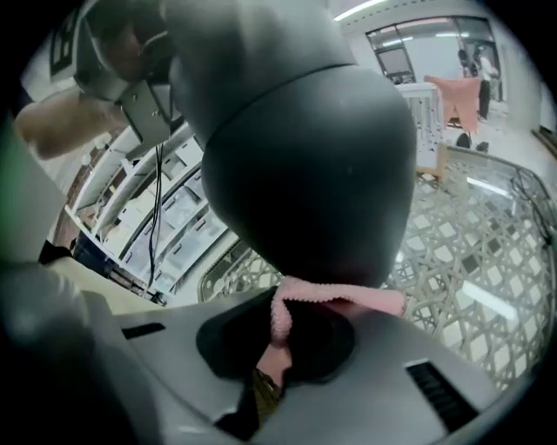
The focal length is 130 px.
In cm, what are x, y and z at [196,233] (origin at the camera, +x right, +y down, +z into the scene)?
(-107.7, 13.3, 146.2)

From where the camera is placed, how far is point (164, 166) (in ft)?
3.660

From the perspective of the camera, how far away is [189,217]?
1.360m

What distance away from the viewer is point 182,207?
4.185 ft

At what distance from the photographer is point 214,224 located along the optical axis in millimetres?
1581

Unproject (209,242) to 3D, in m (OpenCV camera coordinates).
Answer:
(-0.980, 0.260, 1.614)

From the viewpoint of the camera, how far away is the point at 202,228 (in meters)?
1.490

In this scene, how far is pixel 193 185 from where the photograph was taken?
1.296m

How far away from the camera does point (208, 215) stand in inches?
58.34

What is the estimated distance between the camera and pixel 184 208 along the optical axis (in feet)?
4.236

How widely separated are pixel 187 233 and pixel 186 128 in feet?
4.081
